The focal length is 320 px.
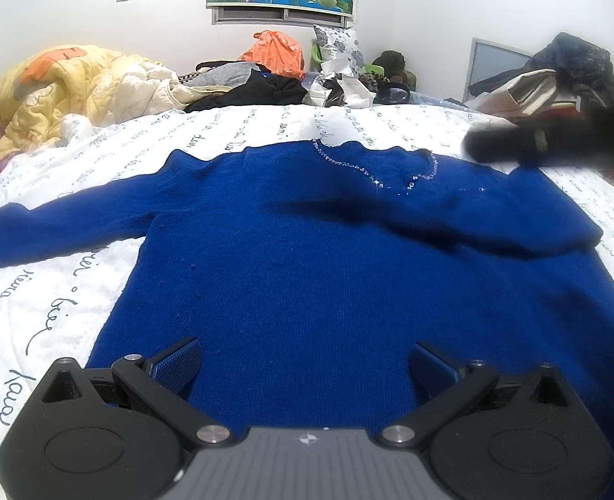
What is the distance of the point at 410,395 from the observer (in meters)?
0.124

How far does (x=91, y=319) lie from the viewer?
0.506 feet

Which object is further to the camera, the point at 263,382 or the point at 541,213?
the point at 541,213

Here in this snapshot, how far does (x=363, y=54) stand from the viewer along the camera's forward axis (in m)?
2.360

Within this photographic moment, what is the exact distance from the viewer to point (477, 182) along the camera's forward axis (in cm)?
33.3

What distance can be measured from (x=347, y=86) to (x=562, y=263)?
2.384ft

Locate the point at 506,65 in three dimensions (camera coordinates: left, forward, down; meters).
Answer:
(-1.370, 1.574, -1.301)

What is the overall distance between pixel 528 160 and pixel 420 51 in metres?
2.884

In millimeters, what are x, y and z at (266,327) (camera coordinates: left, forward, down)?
(20, 154, 38)

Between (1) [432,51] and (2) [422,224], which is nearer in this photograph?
(2) [422,224]

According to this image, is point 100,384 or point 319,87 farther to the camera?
point 319,87

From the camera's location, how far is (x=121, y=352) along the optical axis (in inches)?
5.16

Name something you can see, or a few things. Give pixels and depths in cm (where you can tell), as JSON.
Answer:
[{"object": "bead chain", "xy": [377, 183]}, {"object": "bed", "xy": [57, 260], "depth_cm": 19.6}]

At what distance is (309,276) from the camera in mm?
185

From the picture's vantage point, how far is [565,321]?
0.509 ft

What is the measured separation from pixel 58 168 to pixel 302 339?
0.446m

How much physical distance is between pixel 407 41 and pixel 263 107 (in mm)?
2532

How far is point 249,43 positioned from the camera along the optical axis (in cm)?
188.4
